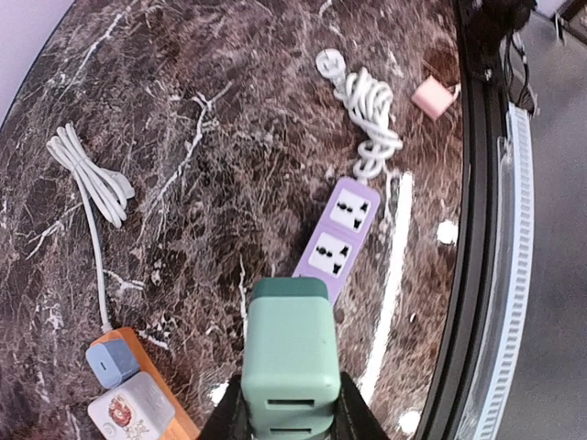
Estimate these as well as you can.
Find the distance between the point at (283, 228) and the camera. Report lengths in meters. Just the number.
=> 0.336
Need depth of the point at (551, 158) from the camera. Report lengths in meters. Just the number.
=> 0.359
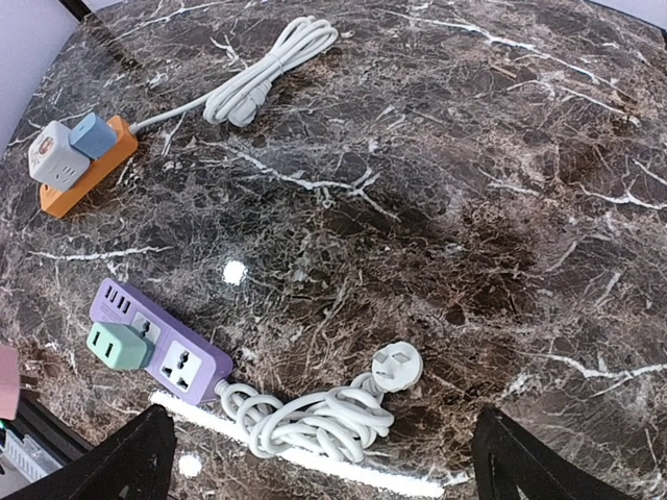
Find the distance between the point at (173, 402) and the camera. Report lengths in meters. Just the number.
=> 0.296
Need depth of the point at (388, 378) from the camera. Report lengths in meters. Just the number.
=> 0.227
